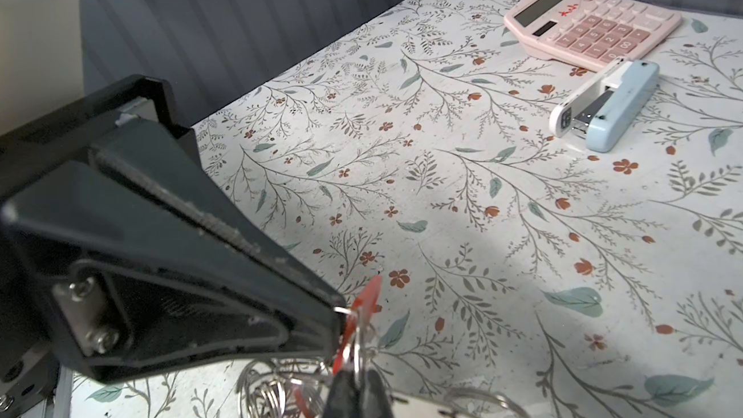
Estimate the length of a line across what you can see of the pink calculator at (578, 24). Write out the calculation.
Actual size ≈ 15.0 cm
Edges: (517, 3), (650, 50)
Apparent size = √((650 − 517)² + (50 − 3)²) = 141 px
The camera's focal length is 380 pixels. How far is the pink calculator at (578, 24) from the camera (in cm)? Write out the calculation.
Distance from the camera = focal length × actual size ÷ apparent size = 380 × 15.0 ÷ 141 = 40.4 cm
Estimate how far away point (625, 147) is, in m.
0.32
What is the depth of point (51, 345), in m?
0.11
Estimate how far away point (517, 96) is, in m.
0.42
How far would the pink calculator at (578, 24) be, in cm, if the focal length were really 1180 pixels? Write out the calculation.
Distance from the camera = focal length × actual size ÷ apparent size = 1180 × 15.0 ÷ 141 = 125.5 cm
